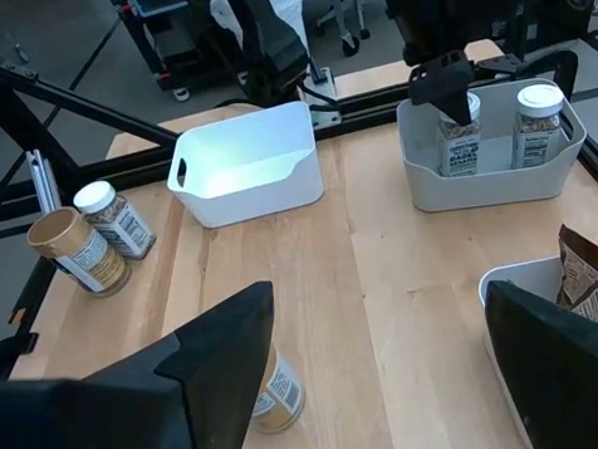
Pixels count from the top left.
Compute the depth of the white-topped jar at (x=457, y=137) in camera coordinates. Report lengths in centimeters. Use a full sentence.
In camera coordinates, the white-topped jar at (x=457, y=137) has a depth of 47.1 centimeters.

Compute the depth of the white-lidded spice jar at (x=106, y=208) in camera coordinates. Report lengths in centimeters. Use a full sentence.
In camera coordinates, the white-lidded spice jar at (x=106, y=208) has a depth of 49.1 centimeters.

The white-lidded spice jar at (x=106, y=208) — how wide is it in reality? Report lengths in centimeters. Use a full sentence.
The physical width of the white-lidded spice jar at (x=106, y=208) comes out to 5.0 centimeters.

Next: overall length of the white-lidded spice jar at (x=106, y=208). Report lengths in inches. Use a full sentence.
Physically, the white-lidded spice jar at (x=106, y=208) is about 4.3 inches in length.

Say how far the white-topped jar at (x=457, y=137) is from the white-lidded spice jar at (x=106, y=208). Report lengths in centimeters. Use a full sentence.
The vector from the white-topped jar at (x=457, y=137) to the white-lidded spice jar at (x=106, y=208) has a length of 43.0 centimeters.

